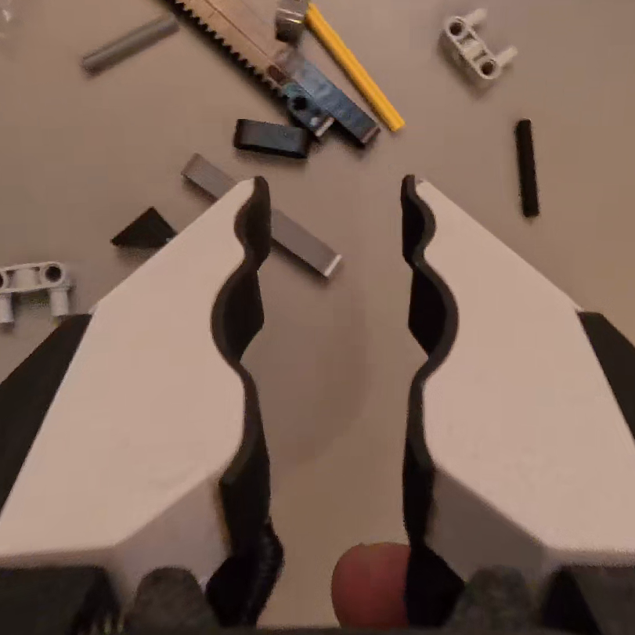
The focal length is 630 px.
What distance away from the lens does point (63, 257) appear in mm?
191

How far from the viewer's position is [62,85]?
189 mm

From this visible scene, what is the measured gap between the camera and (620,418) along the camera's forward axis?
0.256 feet

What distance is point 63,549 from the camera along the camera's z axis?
0.218 ft

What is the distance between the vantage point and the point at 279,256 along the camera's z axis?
195mm

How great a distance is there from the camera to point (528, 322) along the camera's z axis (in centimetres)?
9.1
